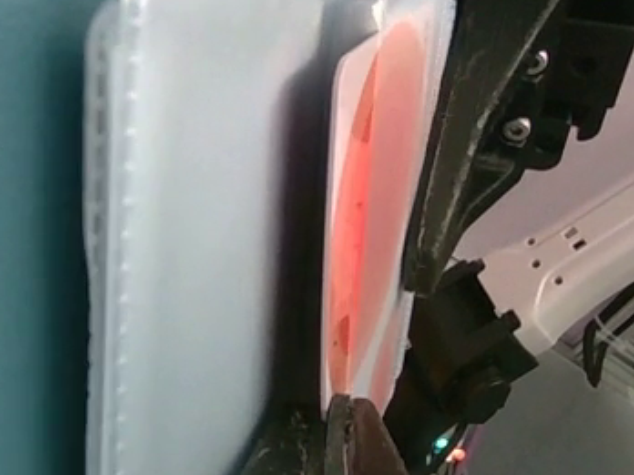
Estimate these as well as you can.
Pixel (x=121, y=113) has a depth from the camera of 0.052 meters.
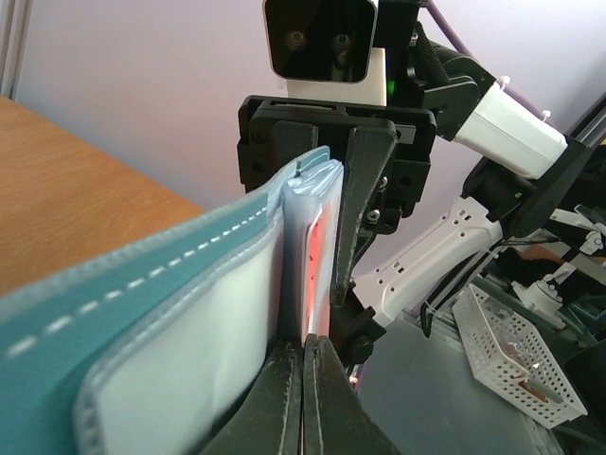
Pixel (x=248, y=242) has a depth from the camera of 0.078 meters.
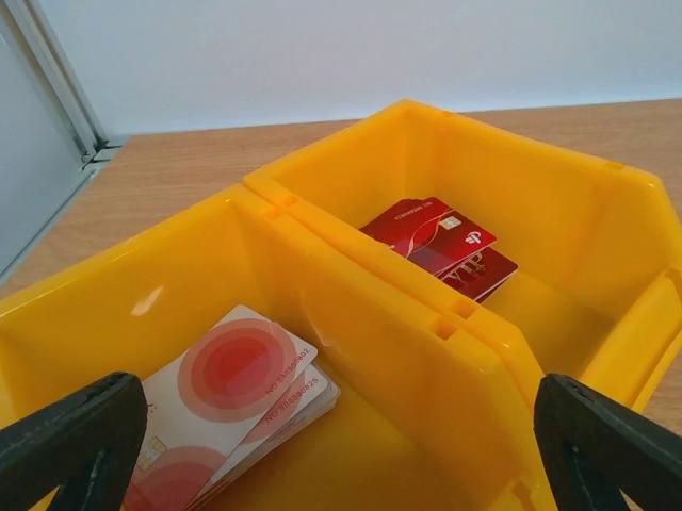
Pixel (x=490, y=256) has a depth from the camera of 0.224 meters.
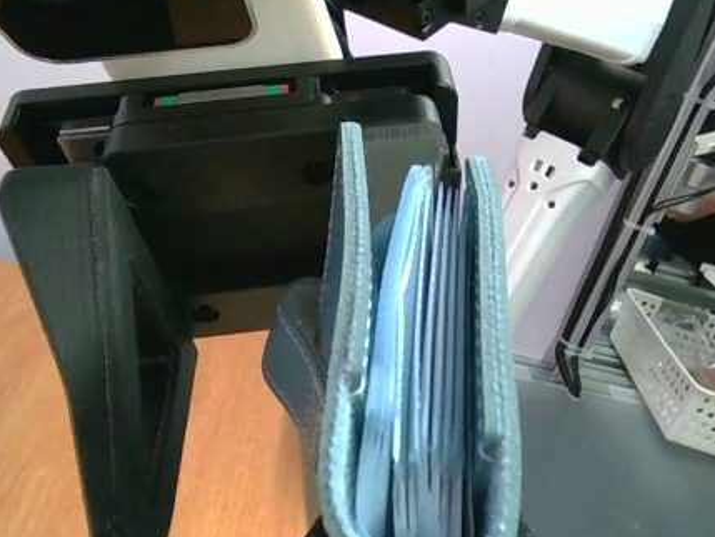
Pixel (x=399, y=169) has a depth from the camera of 0.130 meters.
